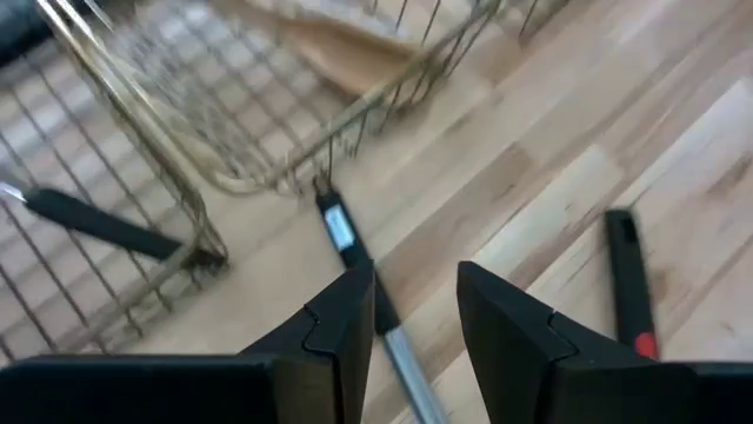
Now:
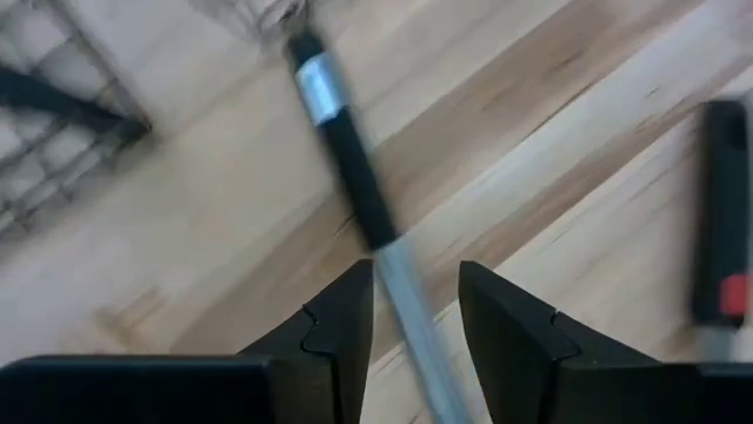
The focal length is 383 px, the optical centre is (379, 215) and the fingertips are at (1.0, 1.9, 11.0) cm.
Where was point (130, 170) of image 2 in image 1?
[210, 289]
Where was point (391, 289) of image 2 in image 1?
[398, 362]
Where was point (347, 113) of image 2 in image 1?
[359, 240]
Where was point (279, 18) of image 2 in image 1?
[310, 179]
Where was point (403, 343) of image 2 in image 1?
[410, 405]
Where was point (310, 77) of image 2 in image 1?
[333, 217]
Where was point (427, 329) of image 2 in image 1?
[428, 390]
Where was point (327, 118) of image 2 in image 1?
[347, 245]
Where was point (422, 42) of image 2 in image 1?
[404, 188]
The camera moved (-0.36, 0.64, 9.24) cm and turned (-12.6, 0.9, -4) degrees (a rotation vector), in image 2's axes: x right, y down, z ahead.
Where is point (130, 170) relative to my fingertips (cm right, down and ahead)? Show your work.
In image 1: (210, 289)
Lens distortion: small
Without the rotation = (210, 289) rotated by (12.6, -0.9, 4) degrees = (203, 192)
Parallax in x = 203 - 130 = 73 px
Pixels from centre = 203 - 379 = -176 px
Depth = (focal length × move right - pixels from centre × move ahead) / parallax = (383 × (-0.36) - (-176) × 9.24) / 73 = (-137.88 - (-1626.24)) / 73 = 1488.36 / 73 = 20.4 cm
Right of the camera ≈ -13.5 cm
Down from the camera ≈ -2.4 cm
From the fingertips = (right, down, depth) - fingertips = (-13.5, -2.4, 20.4) - (1.0, 1.9, 11.0) = (-14.5, -4.3, 9.4) cm
Is that point where the fingertips would close? no
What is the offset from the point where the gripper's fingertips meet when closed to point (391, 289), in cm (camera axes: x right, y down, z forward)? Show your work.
In image 1: (398, 362)
Lens distortion: small, but there's too little parallax to triangulate reliably
Depth ≈ 19.8 cm
Right of the camera = (x - centre x) × depth / focal length = (391 - 379) × 19.8 / 383 = 0.6 cm
Down from the camera = (y - centre y) × depth / focal length = (289 - 215) × 19.8 / 383 = 3.8 cm
From the fingertips = (right, down, depth) - fingertips = (0.6, 3.8, 19.8) - (1.0, 1.9, 11.0) = (-0.4, 1.9, 8.8) cm
Is that point where the fingertips would close? no
